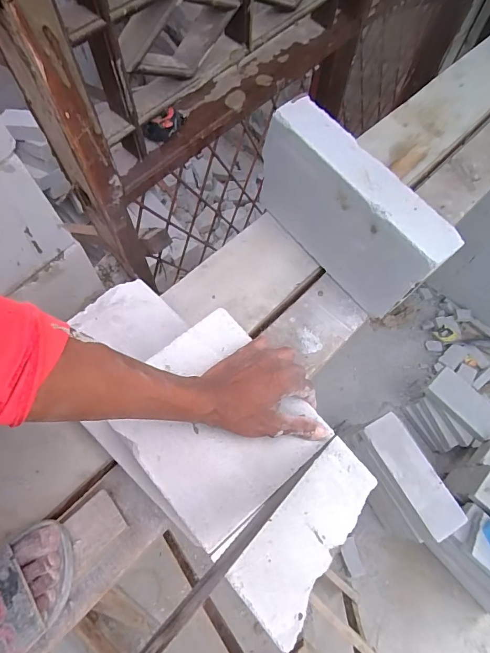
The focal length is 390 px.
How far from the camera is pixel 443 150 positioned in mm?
947

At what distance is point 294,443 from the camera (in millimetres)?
467

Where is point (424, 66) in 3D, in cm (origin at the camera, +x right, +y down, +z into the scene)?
(77.4, -112.3, 168.6)

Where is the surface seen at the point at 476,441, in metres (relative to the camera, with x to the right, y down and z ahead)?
(1.425, 0.707, 2.406)

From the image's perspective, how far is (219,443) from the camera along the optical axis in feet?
1.502

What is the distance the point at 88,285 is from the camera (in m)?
0.794

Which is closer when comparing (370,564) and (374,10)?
(374,10)

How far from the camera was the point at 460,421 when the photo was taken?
8.014ft

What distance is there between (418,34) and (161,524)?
1925 mm

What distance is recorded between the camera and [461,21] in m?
1.559

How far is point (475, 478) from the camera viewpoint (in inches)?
88.15

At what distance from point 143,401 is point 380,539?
2524 millimetres

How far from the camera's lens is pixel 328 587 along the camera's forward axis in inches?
89.61

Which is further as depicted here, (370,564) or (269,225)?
(370,564)

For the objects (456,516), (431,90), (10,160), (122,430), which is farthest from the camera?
(456,516)

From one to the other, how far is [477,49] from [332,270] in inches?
36.90

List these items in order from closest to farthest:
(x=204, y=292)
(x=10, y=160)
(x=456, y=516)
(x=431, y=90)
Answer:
(x=10, y=160), (x=204, y=292), (x=431, y=90), (x=456, y=516)

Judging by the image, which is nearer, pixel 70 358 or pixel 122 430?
pixel 70 358

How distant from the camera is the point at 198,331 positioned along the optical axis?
19.80 inches

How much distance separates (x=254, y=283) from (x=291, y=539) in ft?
1.436

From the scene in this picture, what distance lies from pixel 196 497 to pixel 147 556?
2.312m

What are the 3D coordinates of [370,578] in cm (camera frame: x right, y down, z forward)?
(73.7, 147.8, 228.8)

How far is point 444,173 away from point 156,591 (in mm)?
2522
